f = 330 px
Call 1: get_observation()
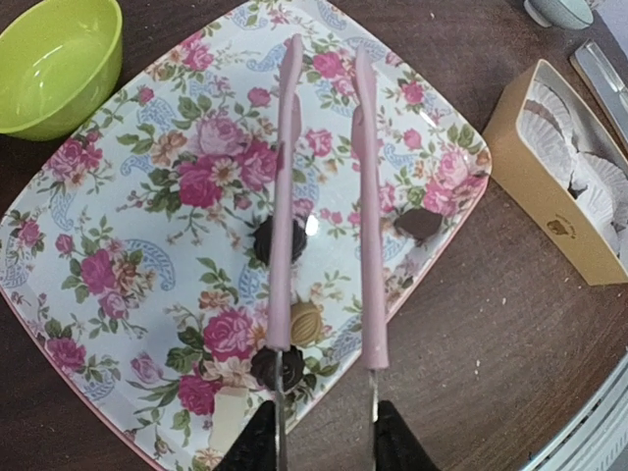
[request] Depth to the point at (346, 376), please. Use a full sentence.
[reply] The range from the camera to the point at (346, 376) is 0.191m.
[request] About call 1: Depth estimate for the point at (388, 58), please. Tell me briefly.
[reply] The camera depth at the point at (388, 58) is 0.211m.
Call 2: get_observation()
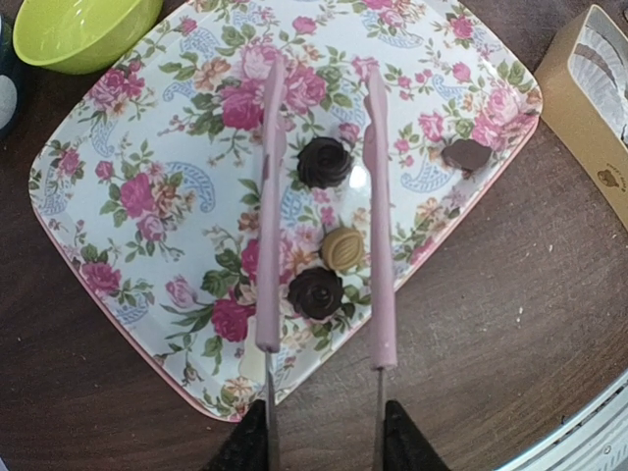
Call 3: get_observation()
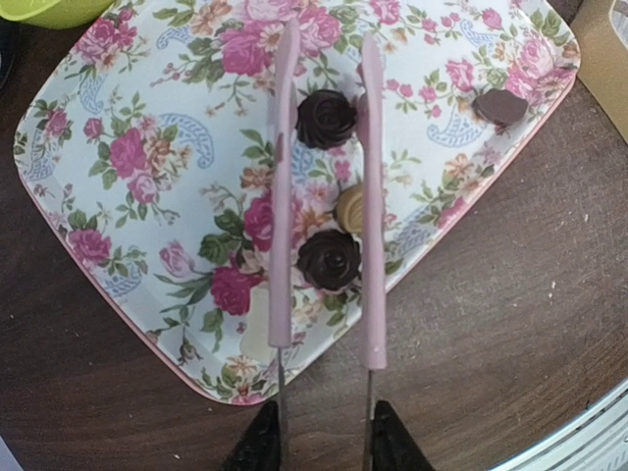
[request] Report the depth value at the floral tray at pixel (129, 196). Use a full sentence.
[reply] The estimated depth of the floral tray at pixel (129, 196) from the camera is 0.151m.
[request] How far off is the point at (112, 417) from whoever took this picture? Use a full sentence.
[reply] The estimated depth of the point at (112, 417) from the camera is 0.170m.
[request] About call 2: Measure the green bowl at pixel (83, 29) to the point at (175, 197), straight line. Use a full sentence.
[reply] The point at (175, 197) lies at a distance from the green bowl at pixel (83, 29) of about 0.162m.
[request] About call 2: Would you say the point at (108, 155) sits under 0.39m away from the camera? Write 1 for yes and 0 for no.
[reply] 1
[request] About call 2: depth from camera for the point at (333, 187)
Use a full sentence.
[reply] The picture puts the point at (333, 187) at a depth of 0.180m.
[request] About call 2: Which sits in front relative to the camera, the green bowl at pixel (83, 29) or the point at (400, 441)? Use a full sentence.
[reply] Weighing the green bowl at pixel (83, 29) against the point at (400, 441) for camera distance, the nearer is the point at (400, 441).
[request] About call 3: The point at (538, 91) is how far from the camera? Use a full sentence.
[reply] In camera coordinates, the point at (538, 91) has a depth of 0.148m.
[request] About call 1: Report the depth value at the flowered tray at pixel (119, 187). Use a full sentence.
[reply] The camera is separated from the flowered tray at pixel (119, 187) by 0.172m.
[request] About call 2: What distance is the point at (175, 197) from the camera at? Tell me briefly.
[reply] The camera is separated from the point at (175, 197) by 0.174m.
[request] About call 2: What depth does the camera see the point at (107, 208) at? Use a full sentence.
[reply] The range from the camera to the point at (107, 208) is 0.171m.
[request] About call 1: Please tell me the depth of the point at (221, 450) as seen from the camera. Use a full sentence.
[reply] Looking through the camera, the point at (221, 450) is about 0.147m away.
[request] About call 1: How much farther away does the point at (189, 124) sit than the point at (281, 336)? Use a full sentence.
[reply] The depth of the point at (189, 124) exceeds that of the point at (281, 336) by 0.096m.
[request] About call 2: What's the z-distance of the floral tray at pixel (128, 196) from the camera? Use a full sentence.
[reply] The floral tray at pixel (128, 196) appears at a camera distance of 0.172m.
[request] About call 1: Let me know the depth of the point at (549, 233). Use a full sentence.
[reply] The point at (549, 233) has a depth from the camera of 0.237m.
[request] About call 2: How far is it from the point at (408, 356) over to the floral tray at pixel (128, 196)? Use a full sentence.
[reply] The point at (408, 356) and the floral tray at pixel (128, 196) sit about 0.195m from each other.
